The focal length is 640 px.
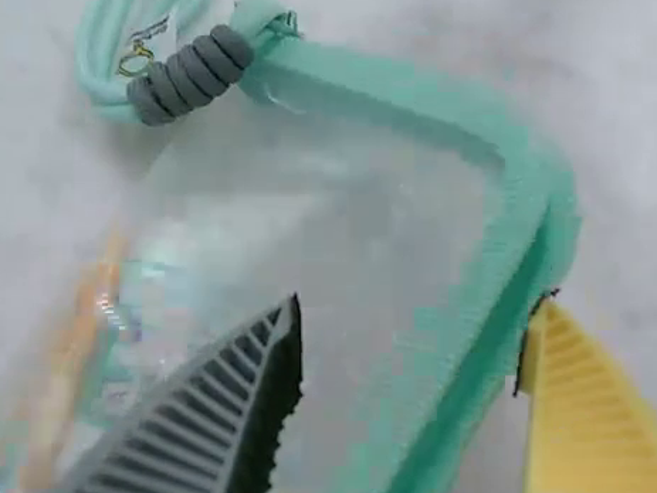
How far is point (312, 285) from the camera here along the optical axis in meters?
0.209

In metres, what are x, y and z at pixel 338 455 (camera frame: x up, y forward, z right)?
(-0.064, 0.200, 0.003)

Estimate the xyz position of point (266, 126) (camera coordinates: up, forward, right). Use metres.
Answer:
(0.040, 0.212, -0.021)

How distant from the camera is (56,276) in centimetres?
21.4

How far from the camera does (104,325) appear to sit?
0.692ft

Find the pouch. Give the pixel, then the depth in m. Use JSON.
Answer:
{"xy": [361, 201], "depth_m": 0.210}

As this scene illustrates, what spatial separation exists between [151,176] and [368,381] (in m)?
0.099

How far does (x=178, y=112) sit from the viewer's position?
20.3 centimetres

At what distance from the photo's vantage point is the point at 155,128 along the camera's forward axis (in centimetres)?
21.7

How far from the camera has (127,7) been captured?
225 millimetres

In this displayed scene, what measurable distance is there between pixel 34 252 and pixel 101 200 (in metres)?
0.027

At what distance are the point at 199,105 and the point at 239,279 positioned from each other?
0.057 meters

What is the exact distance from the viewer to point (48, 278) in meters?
0.214

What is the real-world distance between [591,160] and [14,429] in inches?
8.00

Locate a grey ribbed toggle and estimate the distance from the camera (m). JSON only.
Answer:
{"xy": [186, 74], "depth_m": 0.191}

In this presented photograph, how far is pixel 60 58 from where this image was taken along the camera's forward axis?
224 millimetres
